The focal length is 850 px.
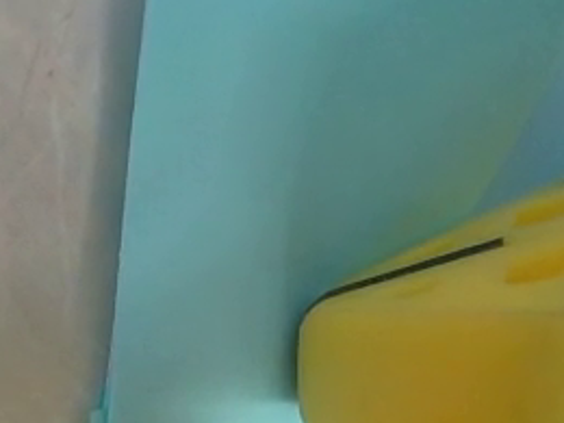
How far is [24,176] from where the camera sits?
71 mm

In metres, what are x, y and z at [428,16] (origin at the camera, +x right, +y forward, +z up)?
(0.016, 0.097, 0.021)

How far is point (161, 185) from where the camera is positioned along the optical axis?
8.0 centimetres

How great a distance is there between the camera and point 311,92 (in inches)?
3.45

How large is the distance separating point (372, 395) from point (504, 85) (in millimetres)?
47

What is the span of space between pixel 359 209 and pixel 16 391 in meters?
0.042

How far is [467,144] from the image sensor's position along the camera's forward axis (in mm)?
105

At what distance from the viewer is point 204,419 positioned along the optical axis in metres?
0.087

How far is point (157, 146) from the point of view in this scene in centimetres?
7.9

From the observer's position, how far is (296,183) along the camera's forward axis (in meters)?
0.088

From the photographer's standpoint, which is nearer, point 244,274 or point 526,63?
point 244,274

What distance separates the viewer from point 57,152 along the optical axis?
0.073 meters

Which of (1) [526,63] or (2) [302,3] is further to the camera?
(1) [526,63]

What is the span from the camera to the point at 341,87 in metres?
0.090

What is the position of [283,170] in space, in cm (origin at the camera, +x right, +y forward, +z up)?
(0.0, 8.7, 0.4)

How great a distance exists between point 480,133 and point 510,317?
0.147ft

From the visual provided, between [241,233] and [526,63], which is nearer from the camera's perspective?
[241,233]

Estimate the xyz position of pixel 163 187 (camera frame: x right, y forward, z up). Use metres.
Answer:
(-0.011, 0.080, 0.002)

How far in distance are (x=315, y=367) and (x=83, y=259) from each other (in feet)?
0.090

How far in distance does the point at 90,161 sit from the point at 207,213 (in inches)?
0.53
